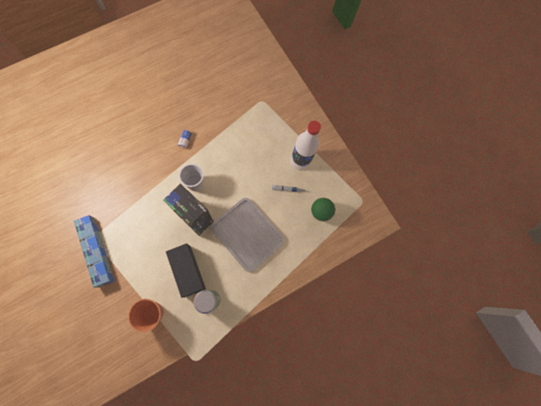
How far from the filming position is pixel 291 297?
5.769 ft

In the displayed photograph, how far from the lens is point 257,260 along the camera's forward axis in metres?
0.967

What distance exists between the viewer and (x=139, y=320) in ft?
2.876

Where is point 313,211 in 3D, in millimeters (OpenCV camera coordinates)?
(117, 24, 968)

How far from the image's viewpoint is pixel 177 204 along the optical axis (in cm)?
82.8

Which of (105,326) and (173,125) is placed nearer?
(105,326)

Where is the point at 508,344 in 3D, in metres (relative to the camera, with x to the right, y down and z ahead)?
(1.113, 0.664, 1.683)

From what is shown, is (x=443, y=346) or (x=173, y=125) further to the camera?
(x=443, y=346)

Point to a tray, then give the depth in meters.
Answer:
(247, 234), 0.981 meters

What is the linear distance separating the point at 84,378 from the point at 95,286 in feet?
0.761

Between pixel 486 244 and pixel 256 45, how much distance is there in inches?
62.21

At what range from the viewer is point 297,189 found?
1.012 meters

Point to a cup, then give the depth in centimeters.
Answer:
(192, 177), 100.5 centimeters

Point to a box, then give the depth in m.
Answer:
(188, 209), 0.827 m

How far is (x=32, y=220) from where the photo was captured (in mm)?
956

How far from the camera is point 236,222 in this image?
0.988m

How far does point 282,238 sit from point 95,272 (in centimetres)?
50.3

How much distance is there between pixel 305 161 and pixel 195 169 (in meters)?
0.304

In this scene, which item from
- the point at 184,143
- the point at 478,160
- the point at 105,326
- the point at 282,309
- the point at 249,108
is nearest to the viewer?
the point at 105,326

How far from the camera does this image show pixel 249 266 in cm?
96.1
